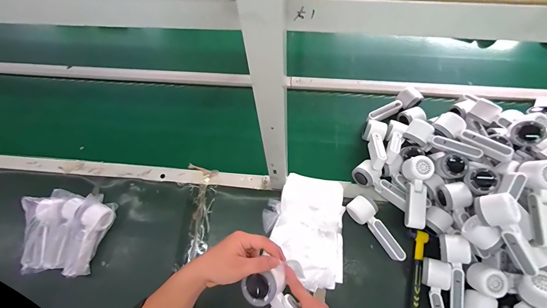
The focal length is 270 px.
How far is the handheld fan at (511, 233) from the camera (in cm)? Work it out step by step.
Edges: (476, 197), (537, 272)
Physical size ≈ 18.6 cm
Apparent size = √((537 - 476)² + (272 - 197)²) = 97 px
Distance from the camera = focal length × physical size / apparent size = 270 × 18.6 / 97 = 51.8 cm
